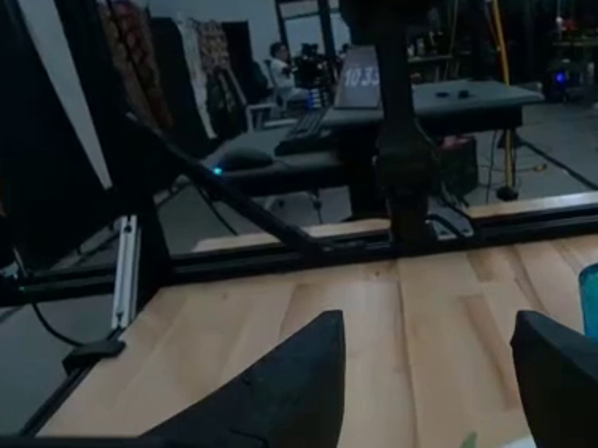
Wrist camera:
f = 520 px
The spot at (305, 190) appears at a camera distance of 110 cm.
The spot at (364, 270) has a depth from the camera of 67 cm.
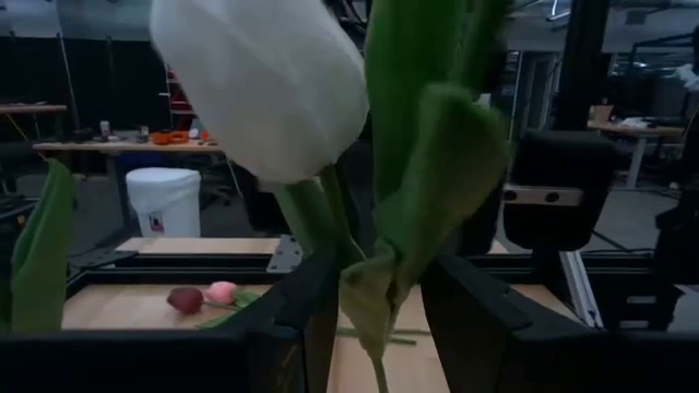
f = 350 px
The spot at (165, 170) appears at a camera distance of 228 cm.
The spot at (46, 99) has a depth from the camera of 333 cm.
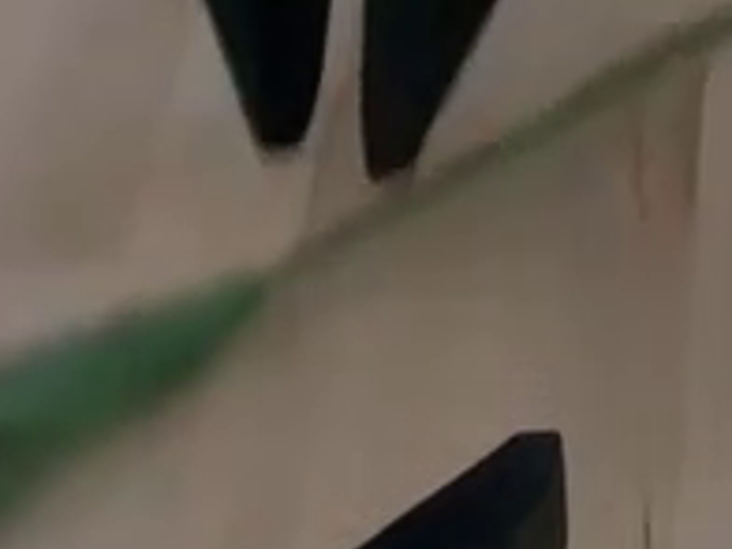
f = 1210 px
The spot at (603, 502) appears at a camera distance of 23 cm.
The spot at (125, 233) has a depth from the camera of 32 cm.
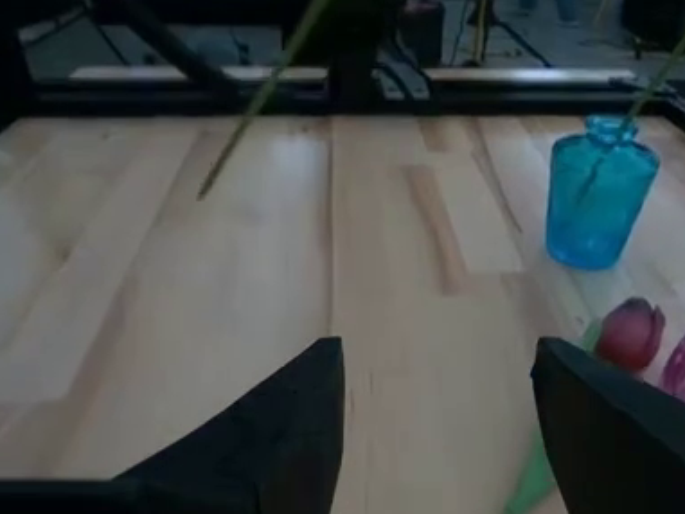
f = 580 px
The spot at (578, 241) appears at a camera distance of 39 cm.
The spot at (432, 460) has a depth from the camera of 27 cm.
